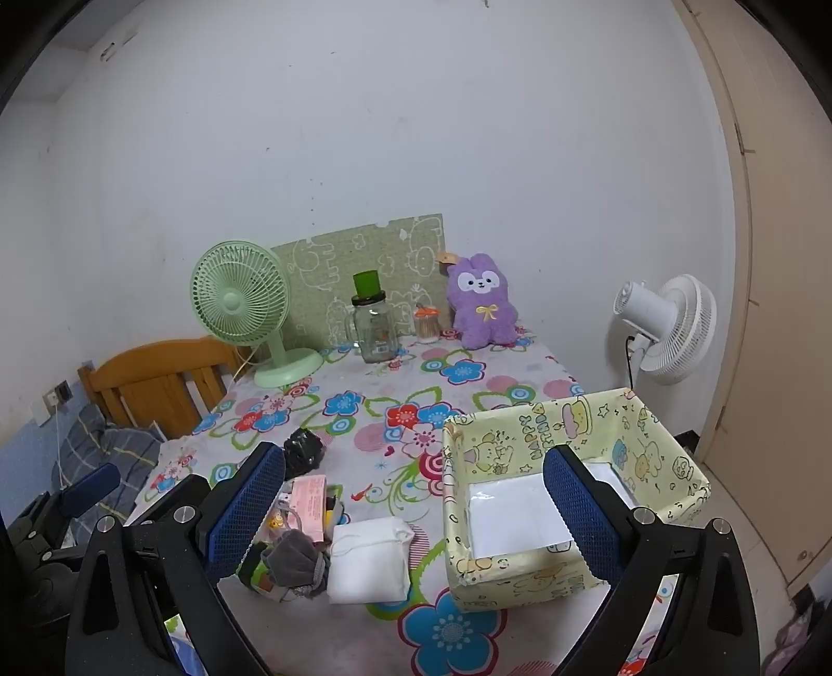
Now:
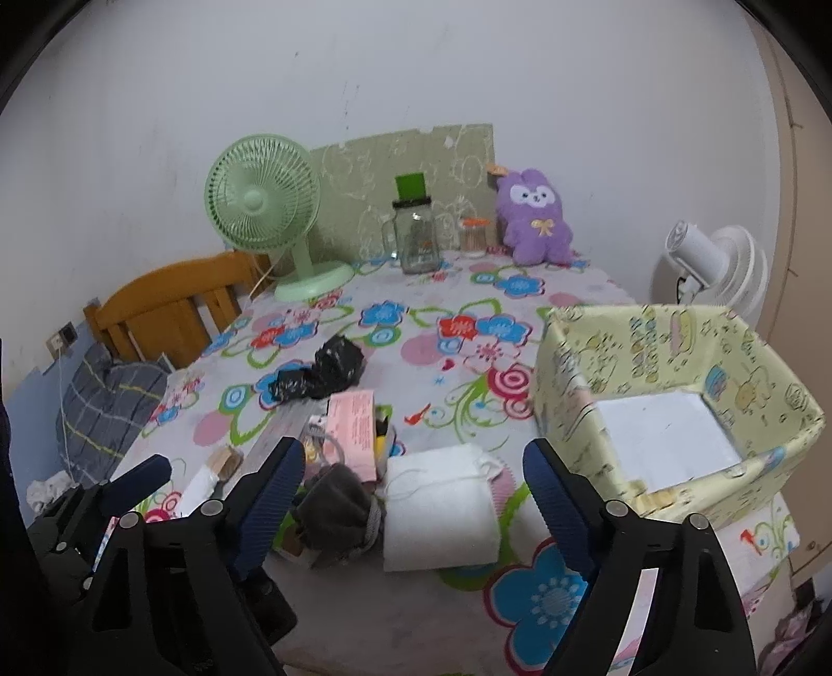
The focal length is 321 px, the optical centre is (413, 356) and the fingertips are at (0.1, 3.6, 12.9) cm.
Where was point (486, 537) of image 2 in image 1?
[397, 583]
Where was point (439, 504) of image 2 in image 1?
[365, 559]
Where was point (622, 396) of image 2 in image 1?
[526, 474]
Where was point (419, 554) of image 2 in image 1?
[351, 593]
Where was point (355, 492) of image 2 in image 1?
[307, 550]
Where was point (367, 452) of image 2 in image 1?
[318, 521]
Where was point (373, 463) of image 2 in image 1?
[321, 529]
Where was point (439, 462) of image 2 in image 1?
[369, 529]
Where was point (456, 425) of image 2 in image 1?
[390, 501]
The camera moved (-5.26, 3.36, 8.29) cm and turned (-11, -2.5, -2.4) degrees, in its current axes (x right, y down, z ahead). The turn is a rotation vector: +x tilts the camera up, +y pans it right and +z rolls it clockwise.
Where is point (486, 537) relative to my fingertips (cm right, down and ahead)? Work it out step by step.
Same point in image 1: (397, 583)
Lens distortion: too large to triangulate
Depth ≈ 16.4 cm
Right of the camera ≈ 4.3 cm
Down from the camera ≈ 10.7 cm
From the fingertips = (right, down, depth) - fingertips = (4.3, 10.7, 16.4) - (0.1, 3.6, 12.9) = (4.2, 7.1, 3.5) cm
Would the fingertips close on that exact spot? no
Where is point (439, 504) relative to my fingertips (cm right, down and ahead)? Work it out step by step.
Same point in image 1: (365, 559)
Lens distortion: too large to triangulate
Depth ≈ 18.5 cm
Right of the camera ≈ 1.6 cm
Down from the camera ≈ 9.2 cm
From the fingertips = (right, down, depth) - fingertips = (1.6, 9.2, 18.5) - (0.1, 3.6, 12.9) = (1.5, 5.6, 5.6) cm
Would the fingertips close on that exact spot? no
